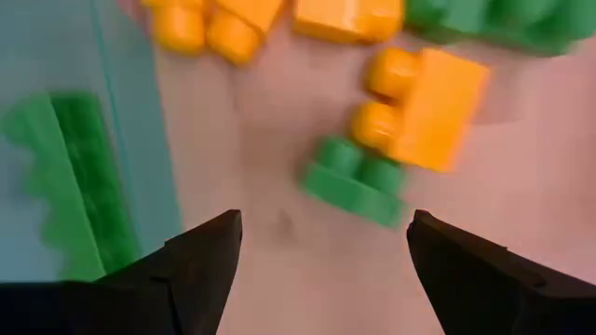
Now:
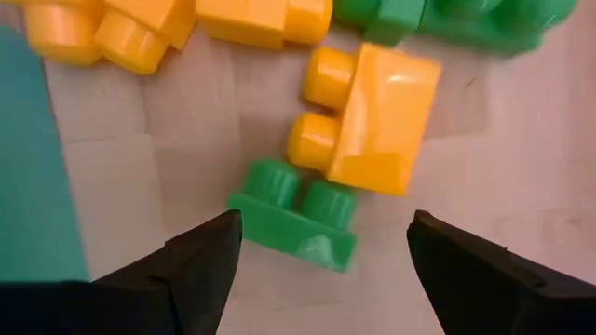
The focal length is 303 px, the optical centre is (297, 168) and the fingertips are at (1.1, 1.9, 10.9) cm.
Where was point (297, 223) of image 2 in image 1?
[357, 189]
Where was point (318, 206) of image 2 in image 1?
[378, 176]
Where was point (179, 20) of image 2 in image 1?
[276, 20]
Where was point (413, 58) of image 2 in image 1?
[467, 61]
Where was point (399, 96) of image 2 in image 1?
[452, 93]
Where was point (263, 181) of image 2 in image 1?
[333, 155]
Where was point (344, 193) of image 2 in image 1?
[398, 167]
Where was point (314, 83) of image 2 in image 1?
[380, 77]
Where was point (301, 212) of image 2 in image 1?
[362, 180]
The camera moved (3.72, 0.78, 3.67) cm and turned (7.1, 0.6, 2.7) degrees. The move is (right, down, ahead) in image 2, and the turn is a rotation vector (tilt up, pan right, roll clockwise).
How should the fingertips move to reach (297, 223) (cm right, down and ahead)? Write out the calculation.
Match in image 1: (357, 189)
Lens distortion: small
With the camera's turn undone = (357, 189) rotated by (-7.1, -0.6, -2.7) degrees = (356, 224)
Parallax in x = 356 - 297 = 59 px
Pixels from centre = 356 - 297 = 59 px
Depth = (focal length · move right - pixels from centre · move ahead) / parallax = (303 · 3.72 - 59 · 3.67) / 59 = (1127.16 - 216.53) / 59 = 910.63 / 59 = 15.4 cm
Right of the camera = (x - centre x) · depth / focal length = (297 - 297) · 15.4 / 303 = 0.0 cm
Down from the camera = (y - centre y) · depth / focal length = (223 - 168) · 15.4 / 303 = 2.8 cm
Offset = (right, down, depth) - fingertips = (0.0, 2.8, 15.4) - (1.1, 1.9, 10.9) = (-1.1, 0.9, 4.5) cm
Would closing now pinch that exact spot? no
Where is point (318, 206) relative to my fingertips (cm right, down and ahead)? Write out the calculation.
Match in image 1: (378, 176)
Lens distortion: small
With the camera's turn undone = (378, 176) rotated by (-7.1, -0.6, -2.7) degrees = (377, 210)
Parallax in x = 377 - 318 = 59 px
Pixels from centre = 377 - 297 = 80 px
Depth = (focal length · move right - pixels from centre · move ahead) / parallax = (303 · 3.72 - 80 · 3.67) / 59 = (1127.16 - 293.6) / 59 = 833.56 / 59 = 14.1 cm
Right of the camera = (x - centre x) · depth / focal length = (318 - 297) · 14.1 / 303 = 1.0 cm
Down from the camera = (y - centre y) · depth / focal length = (206 - 168) · 14.1 / 303 = 1.8 cm
Offset = (right, down, depth) - fingertips = (1.0, 1.8, 14.1) - (1.1, 1.9, 10.9) = (-0.1, -0.1, 3.2) cm
Would closing now pinch that exact spot? no
